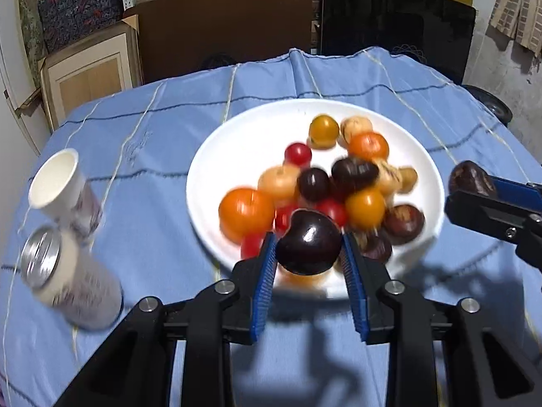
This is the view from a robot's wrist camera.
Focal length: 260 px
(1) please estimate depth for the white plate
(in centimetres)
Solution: About 25.4 cm from the camera.
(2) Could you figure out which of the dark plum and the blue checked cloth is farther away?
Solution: The blue checked cloth lies farther out.
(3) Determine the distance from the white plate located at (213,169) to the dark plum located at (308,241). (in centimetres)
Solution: Best guess: 17.9 cm.
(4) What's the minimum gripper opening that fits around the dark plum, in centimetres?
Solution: roughly 2.7 cm
